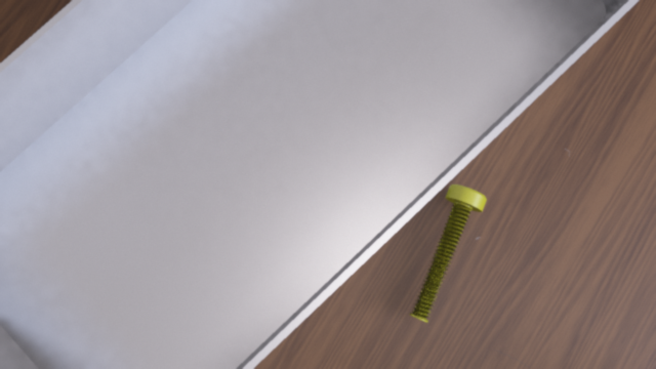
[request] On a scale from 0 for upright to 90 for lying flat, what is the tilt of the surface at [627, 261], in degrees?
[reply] 90°
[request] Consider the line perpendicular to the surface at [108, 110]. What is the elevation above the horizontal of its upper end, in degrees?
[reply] 90°
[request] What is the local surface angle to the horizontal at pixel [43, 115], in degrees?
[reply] 90°
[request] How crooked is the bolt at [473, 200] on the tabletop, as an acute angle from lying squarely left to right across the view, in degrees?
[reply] 67°
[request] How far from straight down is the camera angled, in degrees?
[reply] 6°
